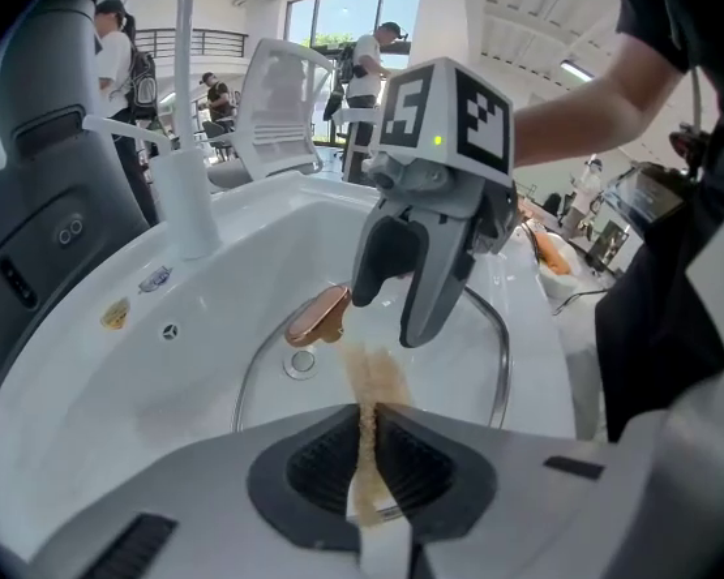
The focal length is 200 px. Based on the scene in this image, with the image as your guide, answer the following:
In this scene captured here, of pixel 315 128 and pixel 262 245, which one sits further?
pixel 315 128

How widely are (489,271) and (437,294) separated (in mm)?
151

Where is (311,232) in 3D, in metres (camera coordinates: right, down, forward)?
(-0.089, -0.101, 0.335)

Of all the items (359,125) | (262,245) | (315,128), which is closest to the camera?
(262,245)

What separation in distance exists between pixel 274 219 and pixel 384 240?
6.85 inches

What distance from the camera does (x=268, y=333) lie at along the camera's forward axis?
293 millimetres

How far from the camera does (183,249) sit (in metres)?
0.17

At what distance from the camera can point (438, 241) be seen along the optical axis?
0.397 ft

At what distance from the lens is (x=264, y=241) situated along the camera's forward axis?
10.01 inches

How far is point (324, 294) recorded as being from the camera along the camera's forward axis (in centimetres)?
19.1

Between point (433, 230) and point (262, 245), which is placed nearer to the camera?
point (433, 230)

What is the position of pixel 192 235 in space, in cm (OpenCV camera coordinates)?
(-18.1, -6.1, 16.9)

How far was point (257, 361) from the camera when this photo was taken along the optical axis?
0.879 feet

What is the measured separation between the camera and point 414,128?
0.10 m

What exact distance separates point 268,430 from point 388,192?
177 millimetres

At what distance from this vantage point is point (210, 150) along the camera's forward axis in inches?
109.85

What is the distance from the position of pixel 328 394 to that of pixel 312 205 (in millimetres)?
306

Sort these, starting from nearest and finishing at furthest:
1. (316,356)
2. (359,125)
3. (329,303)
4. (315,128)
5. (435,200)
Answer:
1. (435,200)
2. (329,303)
3. (316,356)
4. (359,125)
5. (315,128)

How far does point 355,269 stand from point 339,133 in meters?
4.58

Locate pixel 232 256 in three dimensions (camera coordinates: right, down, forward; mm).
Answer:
(-158, -43, 215)

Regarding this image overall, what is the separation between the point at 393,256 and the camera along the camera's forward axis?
0.20 m

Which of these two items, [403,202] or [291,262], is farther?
[291,262]

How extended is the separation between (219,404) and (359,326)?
0.24m
